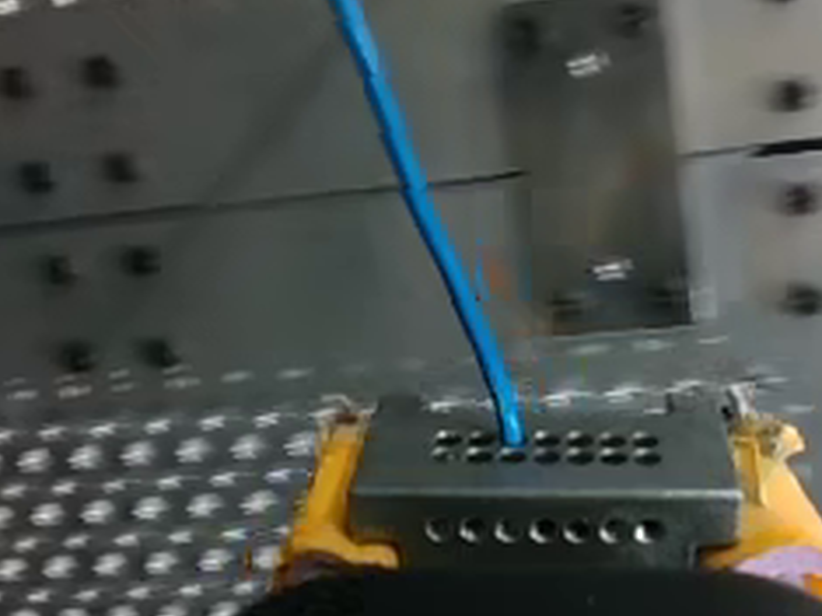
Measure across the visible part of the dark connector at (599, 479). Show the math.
Actual size ≈ 4.4 cm
Opposite edges: (350, 485), (735, 477)
Size in the image = √((735 − 350)² + (485 − 477)²) = 385 px
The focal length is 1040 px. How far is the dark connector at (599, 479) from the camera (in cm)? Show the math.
Depth = focal length × actual size / size in the image = 1040 × 4.4 / 385 = 11.9 cm
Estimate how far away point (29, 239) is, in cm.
35.9
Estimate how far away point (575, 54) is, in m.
0.314
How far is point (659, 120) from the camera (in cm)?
31.5
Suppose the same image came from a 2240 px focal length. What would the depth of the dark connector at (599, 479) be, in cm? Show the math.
Depth = focal length × actual size / size in the image = 2240 × 4.4 / 385 = 25.6 cm
